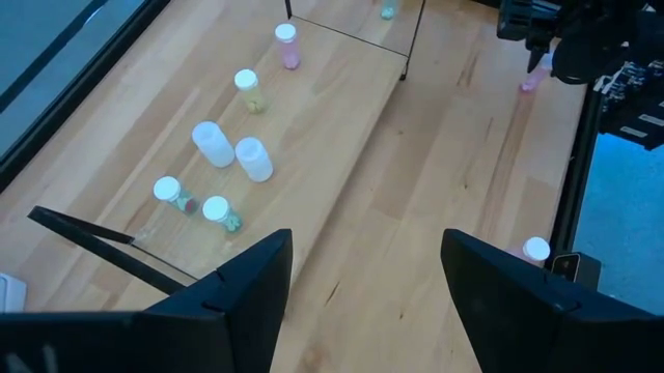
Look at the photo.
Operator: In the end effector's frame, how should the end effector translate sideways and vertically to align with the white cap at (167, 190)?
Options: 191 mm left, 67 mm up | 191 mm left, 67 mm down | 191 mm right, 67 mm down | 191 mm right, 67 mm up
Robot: 191 mm left, 67 mm down
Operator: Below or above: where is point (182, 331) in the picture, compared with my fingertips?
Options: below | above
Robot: below
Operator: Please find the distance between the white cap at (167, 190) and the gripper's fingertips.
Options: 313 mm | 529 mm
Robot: 313 mm
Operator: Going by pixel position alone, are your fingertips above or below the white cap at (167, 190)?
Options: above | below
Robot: below
